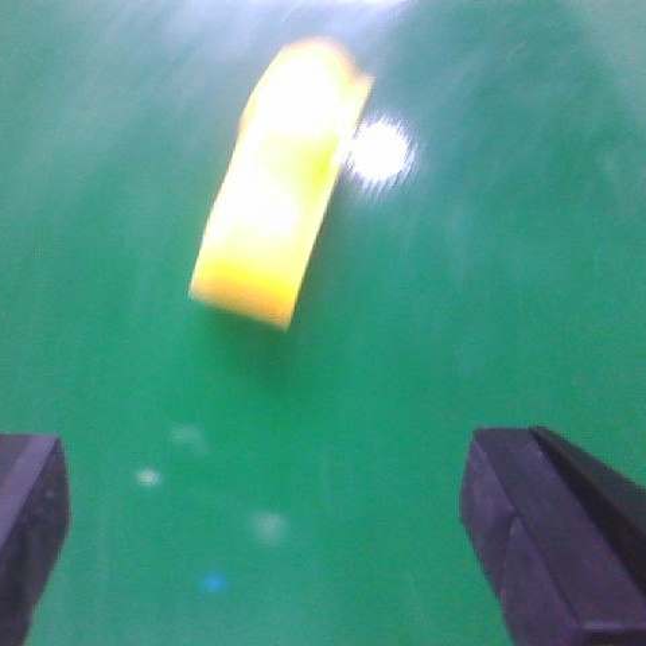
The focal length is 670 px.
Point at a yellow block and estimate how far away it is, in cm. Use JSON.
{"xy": [303, 108], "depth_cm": 19.1}
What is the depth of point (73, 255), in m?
0.234
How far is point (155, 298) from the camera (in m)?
0.232
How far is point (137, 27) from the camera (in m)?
0.242
